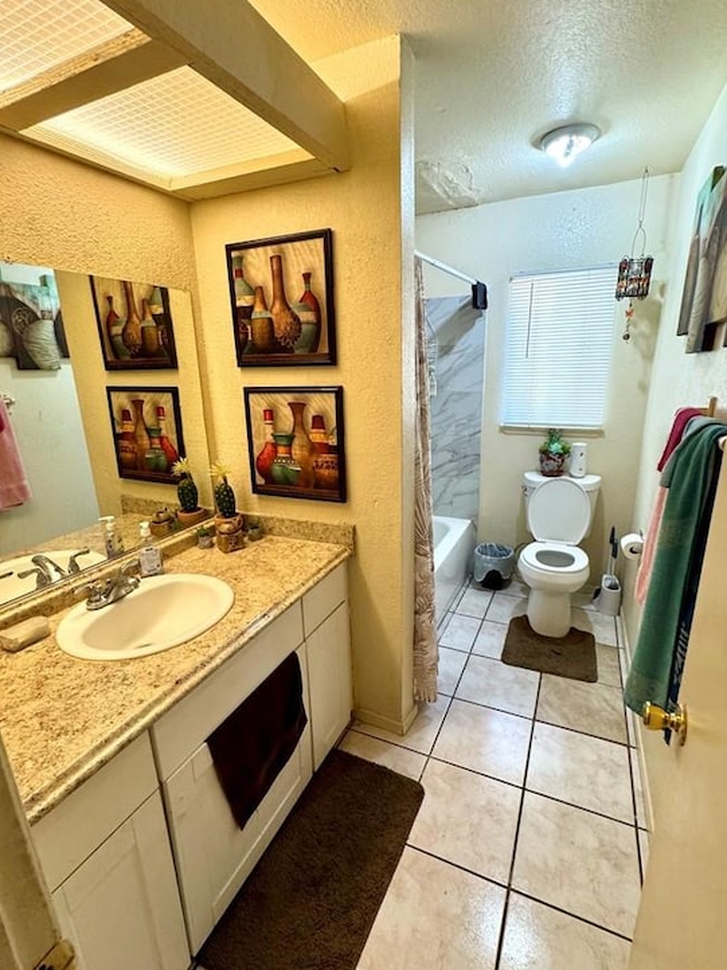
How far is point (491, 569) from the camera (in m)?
3.201
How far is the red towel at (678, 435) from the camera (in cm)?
146.7
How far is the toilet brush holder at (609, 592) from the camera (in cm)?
285.0
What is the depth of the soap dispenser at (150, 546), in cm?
159.9
